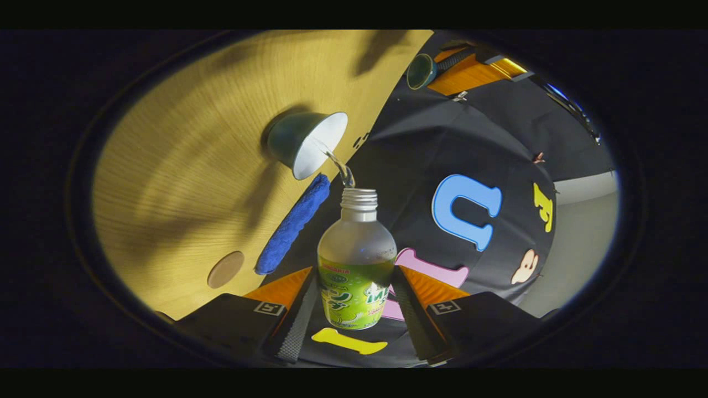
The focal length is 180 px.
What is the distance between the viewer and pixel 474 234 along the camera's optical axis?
515 mm

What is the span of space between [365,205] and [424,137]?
0.583 meters

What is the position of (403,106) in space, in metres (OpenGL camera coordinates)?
(0.184, 0.417, -0.552)

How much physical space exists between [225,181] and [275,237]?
0.221 m

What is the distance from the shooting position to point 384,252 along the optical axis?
0.387 feet

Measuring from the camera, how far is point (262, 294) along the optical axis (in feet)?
0.279

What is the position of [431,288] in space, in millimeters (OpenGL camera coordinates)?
(49, -63, -94)

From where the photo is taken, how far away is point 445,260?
50.7cm

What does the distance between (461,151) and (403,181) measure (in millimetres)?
256

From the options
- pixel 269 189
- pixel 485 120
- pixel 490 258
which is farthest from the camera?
pixel 490 258

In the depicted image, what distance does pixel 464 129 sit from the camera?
487mm

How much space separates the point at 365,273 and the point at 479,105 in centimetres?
70.1

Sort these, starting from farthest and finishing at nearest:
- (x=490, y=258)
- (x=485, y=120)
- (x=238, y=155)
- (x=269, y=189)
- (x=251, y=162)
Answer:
(x=490, y=258) → (x=485, y=120) → (x=269, y=189) → (x=251, y=162) → (x=238, y=155)

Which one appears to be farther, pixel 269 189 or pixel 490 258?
pixel 490 258

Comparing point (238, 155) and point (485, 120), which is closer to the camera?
point (238, 155)

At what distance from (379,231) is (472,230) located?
1.859 ft

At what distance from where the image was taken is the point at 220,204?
0.106 metres

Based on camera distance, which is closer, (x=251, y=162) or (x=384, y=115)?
(x=251, y=162)

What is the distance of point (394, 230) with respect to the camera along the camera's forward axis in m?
0.546

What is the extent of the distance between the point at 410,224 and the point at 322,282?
0.466 metres

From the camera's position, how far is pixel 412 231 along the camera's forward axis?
540 mm

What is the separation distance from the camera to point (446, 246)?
0.518 meters

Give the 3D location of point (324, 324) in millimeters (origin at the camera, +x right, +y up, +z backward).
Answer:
(-104, -475, -465)
